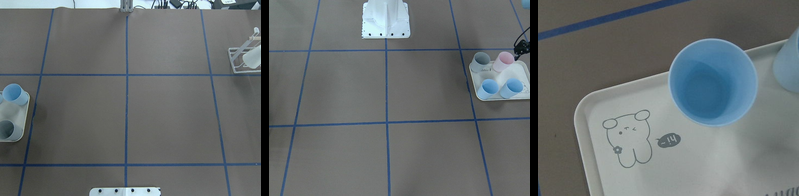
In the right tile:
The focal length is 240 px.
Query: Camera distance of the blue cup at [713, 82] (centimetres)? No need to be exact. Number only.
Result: 28
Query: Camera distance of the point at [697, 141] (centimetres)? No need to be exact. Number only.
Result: 28
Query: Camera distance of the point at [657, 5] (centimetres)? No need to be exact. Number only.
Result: 30
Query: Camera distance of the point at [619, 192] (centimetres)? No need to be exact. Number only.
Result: 28
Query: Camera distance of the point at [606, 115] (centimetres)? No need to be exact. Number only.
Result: 29
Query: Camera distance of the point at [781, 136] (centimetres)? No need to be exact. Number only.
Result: 27
